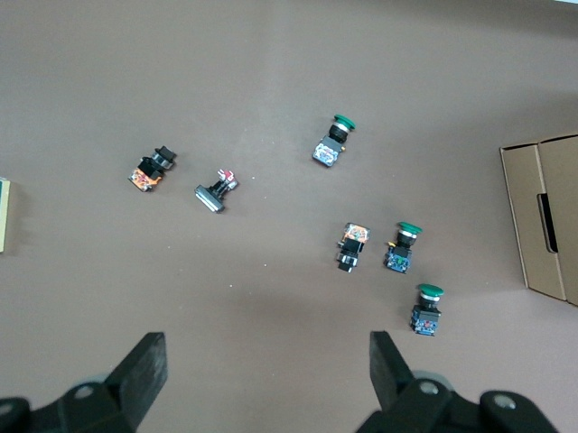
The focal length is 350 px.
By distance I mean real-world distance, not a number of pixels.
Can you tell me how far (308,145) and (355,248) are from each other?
0.183 m

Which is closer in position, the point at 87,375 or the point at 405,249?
the point at 405,249

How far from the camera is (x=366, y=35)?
0.560m

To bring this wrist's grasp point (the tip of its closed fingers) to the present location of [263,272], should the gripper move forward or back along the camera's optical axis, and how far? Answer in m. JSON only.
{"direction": "forward", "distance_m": 0.421}

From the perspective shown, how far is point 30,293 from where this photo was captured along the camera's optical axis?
58.9cm

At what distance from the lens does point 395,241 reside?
0.580 metres

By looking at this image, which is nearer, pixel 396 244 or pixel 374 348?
pixel 374 348

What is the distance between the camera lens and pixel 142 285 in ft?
1.928

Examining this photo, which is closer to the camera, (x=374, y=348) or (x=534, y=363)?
(x=374, y=348)

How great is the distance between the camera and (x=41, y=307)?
23.25 inches

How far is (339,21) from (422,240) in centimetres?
38.2

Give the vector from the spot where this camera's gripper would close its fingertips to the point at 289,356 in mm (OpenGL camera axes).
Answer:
(8, -177, -430)

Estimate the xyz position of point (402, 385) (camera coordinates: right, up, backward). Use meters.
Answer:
(0.036, -0.055, -0.113)

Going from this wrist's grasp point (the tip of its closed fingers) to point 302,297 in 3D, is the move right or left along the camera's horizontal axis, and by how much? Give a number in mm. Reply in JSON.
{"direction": "right", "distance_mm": 31}

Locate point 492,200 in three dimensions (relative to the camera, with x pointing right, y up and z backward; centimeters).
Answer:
(33.4, 2.9, -57.6)

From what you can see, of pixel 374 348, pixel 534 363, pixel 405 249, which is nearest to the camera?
pixel 374 348

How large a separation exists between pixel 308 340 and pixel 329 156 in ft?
1.014

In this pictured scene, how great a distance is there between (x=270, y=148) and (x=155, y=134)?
19.0 cm

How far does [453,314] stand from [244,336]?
1.170 feet

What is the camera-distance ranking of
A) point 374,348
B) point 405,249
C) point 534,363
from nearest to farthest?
point 374,348 < point 405,249 < point 534,363

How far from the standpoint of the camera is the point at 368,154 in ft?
1.876

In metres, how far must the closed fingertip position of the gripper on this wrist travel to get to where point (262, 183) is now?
0.429

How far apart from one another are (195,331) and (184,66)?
0.441m

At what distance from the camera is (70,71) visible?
56.6cm

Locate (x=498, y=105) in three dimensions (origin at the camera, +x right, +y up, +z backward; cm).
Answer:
(34.0, 18.5, -56.6)

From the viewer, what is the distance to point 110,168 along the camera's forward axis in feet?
1.887

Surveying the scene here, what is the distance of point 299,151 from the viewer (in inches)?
22.51
